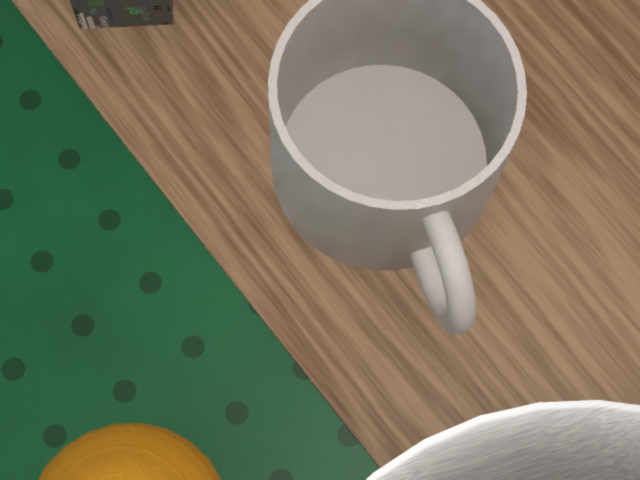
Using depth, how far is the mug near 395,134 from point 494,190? About 1.7 inches.
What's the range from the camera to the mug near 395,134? About 19.8 inches.
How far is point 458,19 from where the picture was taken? About 17.9 inches.
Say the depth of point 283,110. About 18.9 inches.
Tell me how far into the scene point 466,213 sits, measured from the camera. About 17.7 inches.
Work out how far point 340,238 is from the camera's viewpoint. About 18.2 inches.
